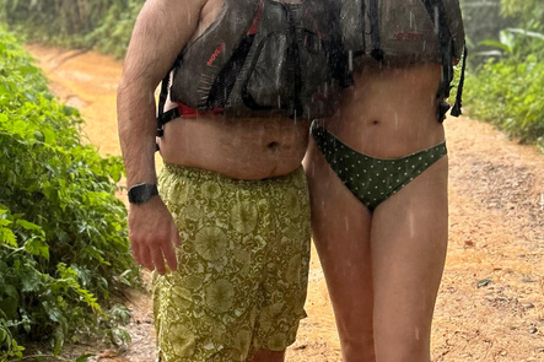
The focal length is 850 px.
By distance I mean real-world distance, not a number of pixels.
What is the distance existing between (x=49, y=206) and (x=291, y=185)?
1.96m

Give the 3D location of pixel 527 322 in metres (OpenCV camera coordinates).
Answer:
(1.37, 0.76, 4.57)

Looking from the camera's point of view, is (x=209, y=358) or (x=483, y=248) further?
(x=483, y=248)

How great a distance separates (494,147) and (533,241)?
7.69 feet

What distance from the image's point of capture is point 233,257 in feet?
8.73

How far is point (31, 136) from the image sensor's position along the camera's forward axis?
14.0 ft

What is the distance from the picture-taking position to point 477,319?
15.3 feet

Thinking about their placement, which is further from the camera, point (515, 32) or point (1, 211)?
point (515, 32)

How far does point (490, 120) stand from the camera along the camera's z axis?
29.7ft

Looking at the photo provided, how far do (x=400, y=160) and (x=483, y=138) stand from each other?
5.93m

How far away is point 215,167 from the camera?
2.65 meters

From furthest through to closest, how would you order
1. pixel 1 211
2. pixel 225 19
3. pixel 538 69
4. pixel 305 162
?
1. pixel 538 69
2. pixel 1 211
3. pixel 305 162
4. pixel 225 19

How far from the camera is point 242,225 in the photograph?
8.72 ft

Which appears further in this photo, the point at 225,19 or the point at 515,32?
the point at 515,32

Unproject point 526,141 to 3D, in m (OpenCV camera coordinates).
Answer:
(2.45, -0.38, 8.11)

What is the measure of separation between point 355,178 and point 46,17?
1215cm

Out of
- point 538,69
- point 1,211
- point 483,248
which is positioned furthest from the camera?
point 538,69

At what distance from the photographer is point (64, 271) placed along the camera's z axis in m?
4.04

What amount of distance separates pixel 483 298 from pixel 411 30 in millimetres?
2710

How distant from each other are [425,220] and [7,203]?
229 centimetres

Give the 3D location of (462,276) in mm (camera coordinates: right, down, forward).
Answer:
(1187, 596, 5308)

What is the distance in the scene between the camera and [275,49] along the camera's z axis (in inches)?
100

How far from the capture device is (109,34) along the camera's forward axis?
42.7ft
